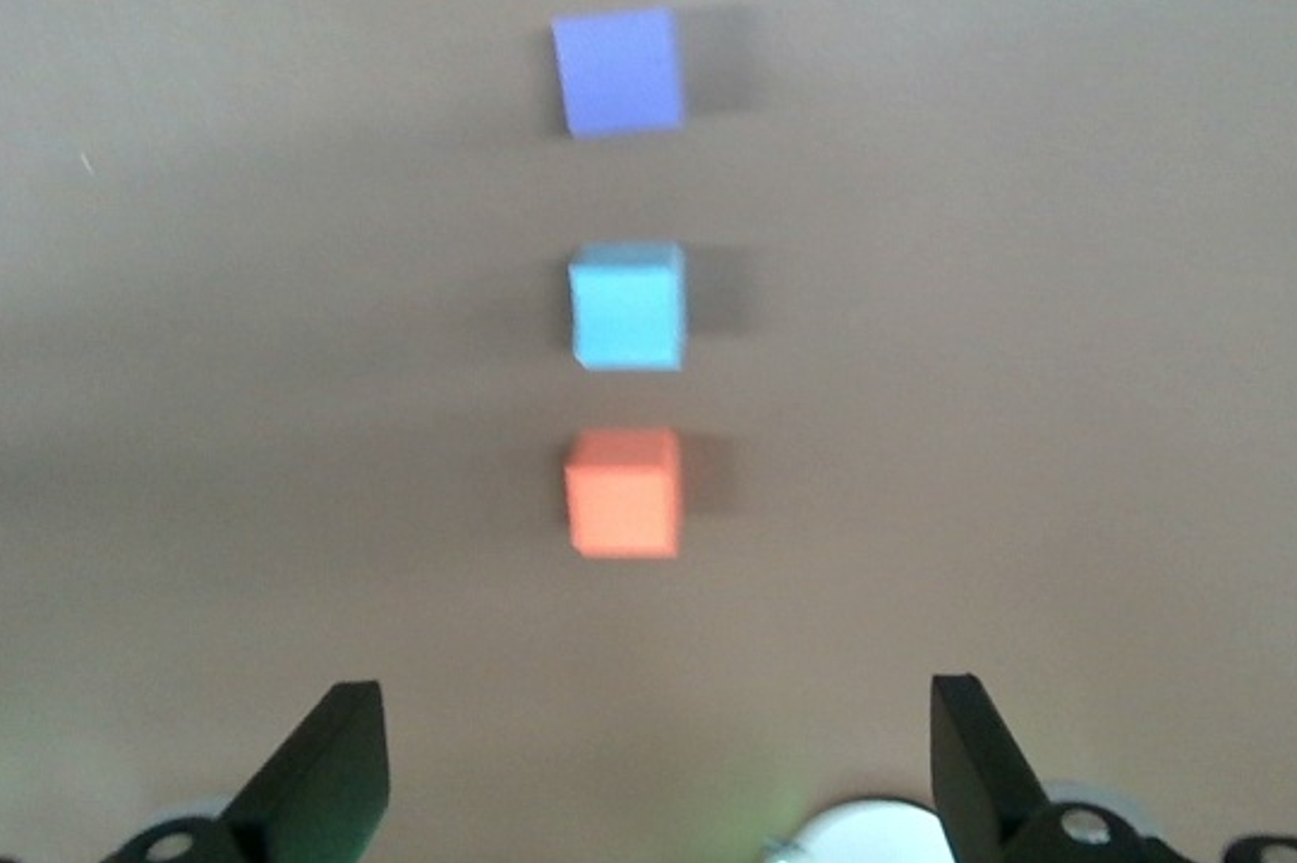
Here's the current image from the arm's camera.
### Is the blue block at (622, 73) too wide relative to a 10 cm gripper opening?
no

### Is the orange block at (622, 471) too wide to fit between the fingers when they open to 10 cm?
no

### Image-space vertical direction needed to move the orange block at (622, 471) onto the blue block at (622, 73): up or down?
up

